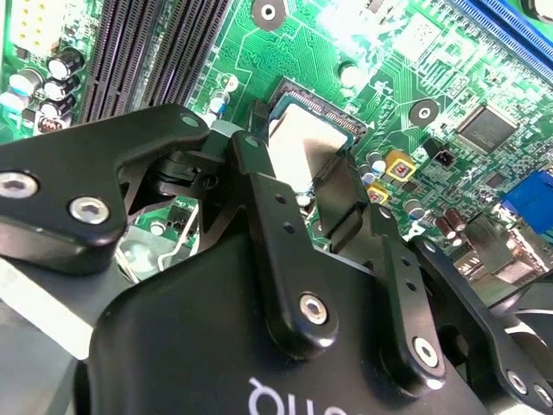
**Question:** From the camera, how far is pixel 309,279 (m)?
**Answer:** 0.073 m

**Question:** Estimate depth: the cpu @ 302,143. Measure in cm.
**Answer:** 14.7 cm

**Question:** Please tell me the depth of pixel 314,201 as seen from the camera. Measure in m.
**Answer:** 0.172 m

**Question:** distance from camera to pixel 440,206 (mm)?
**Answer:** 177 mm

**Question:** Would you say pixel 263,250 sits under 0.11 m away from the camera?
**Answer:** Yes

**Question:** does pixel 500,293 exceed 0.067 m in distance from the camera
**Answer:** Yes

